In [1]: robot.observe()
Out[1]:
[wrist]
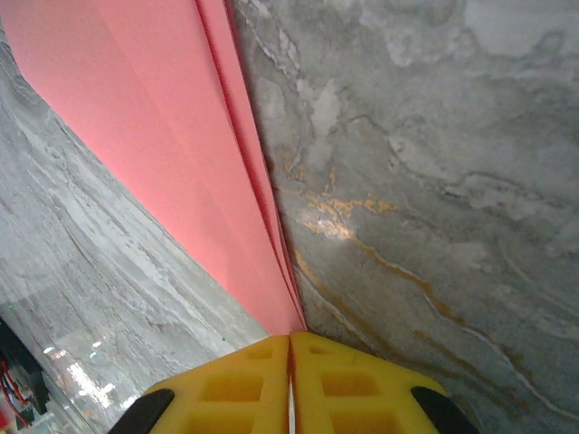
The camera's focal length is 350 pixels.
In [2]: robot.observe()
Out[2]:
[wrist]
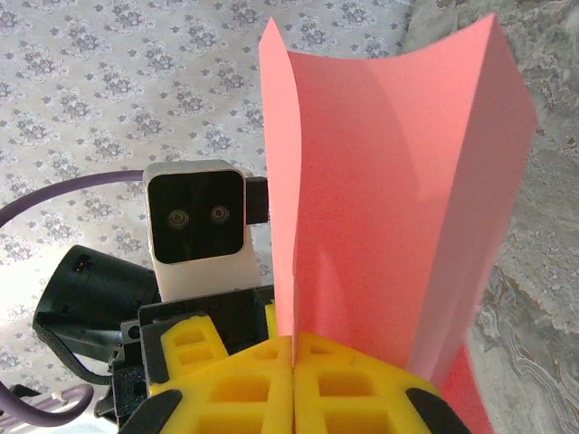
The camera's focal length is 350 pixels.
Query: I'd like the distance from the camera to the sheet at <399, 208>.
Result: 3.8 inches
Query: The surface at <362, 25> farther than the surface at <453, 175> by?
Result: 22.0 inches
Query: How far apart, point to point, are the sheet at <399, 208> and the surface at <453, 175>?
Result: 0.7 inches
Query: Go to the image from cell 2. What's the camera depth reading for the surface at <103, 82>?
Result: 23.5 inches
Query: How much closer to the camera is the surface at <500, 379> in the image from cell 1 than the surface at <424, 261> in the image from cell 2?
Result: 1.2 inches
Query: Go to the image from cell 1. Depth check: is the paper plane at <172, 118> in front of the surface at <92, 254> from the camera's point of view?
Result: Yes
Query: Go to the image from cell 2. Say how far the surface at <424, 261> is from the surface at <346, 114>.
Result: 1.8 inches
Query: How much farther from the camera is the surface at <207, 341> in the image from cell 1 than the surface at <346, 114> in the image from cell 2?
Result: 0.8 inches
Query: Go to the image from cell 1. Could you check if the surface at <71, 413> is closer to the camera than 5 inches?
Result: No
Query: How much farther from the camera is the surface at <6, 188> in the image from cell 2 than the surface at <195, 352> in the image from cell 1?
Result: 17.8 inches
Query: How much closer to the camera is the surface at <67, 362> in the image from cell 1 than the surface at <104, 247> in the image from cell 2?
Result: 13.9 inches
